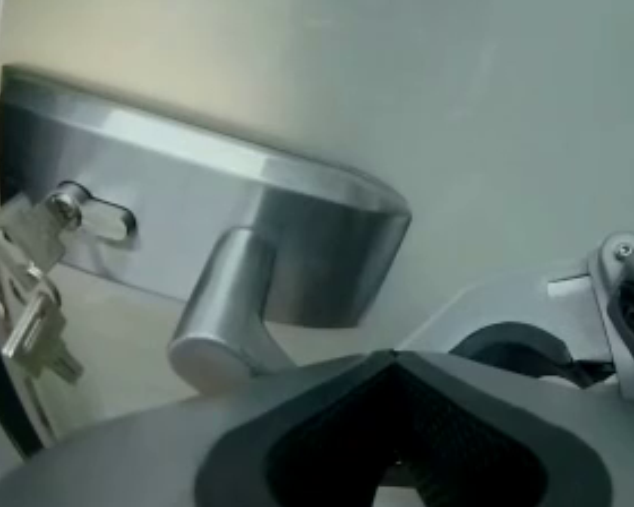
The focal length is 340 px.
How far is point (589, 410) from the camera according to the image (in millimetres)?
61

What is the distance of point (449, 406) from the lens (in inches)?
3.08

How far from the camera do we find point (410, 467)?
0.10m

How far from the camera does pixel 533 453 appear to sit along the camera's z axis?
0.182 ft

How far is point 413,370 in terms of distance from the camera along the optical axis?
3.76 inches

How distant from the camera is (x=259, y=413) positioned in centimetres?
8.1

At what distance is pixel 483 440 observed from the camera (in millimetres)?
67

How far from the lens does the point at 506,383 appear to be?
8.1cm
